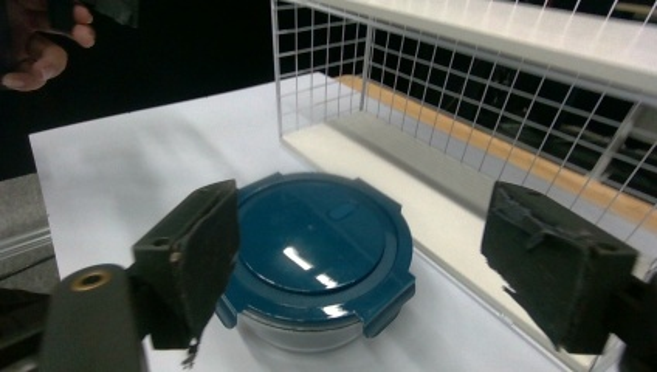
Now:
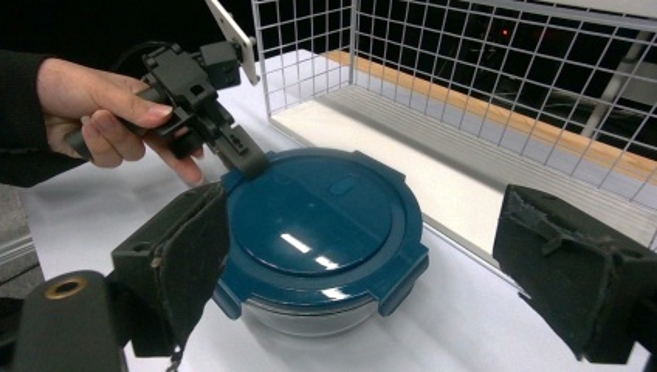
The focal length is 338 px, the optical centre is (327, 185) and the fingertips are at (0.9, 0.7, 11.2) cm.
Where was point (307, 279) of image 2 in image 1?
[300, 297]
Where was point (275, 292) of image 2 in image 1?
[269, 306]
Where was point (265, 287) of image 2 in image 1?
[261, 301]
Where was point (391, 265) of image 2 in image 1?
[380, 288]
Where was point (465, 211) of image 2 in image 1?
[458, 242]
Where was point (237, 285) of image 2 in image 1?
[236, 297]
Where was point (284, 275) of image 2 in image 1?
[279, 291]
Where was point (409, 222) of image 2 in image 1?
[401, 250]
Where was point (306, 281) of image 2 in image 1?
[299, 298]
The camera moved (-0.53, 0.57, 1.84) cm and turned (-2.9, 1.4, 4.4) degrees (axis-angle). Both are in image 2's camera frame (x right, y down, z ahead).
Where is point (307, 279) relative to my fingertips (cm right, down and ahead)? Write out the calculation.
In image 1: (300, 297)
Lens distortion: small
Corrected for the turn = (300, 297) rotated by (2.9, -1.4, -4.4) degrees = (300, 281)
Parallax in x = 300 − 307 = -7 px, too small to triangulate
Depth by eye ≈ 18.8 cm
Right of the camera = (x − centre x) × depth / focal length = (307 − 327) × 18.8 / 338 = -1.1 cm
Down from the camera = (y − centre y) × depth / focal length = (279 − 185) × 18.8 / 338 = 5.2 cm
Offset = (right, down, depth) − fingertips = (-1.1, 5.2, 18.8) − (0.9, 0.7, 11.2) = (-2.0, 4.5, 7.6) cm
Between the fingers? no
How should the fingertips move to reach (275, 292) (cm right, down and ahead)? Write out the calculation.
In image 1: (269, 306)
Lens distortion: small
Corrected for the turn = (269, 306) rotated by (2.9, -1.4, -4.4) degrees = (270, 292)
Parallax in x = 270 − 275 = -5 px, too small to triangulate
Depth by eye ≈ 18.1 cm
Right of the camera = (x − centre x) × depth / focal length = (275 − 327) × 18.1 / 338 = -2.8 cm
Down from the camera = (y − centre y) × depth / focal length = (292 − 185) × 18.1 / 338 = 5.7 cm
Offset = (right, down, depth) − fingertips = (-2.8, 5.7, 18.1) − (0.9, 0.7, 11.2) = (-3.7, 5.0, 6.9) cm
Between the fingers? no
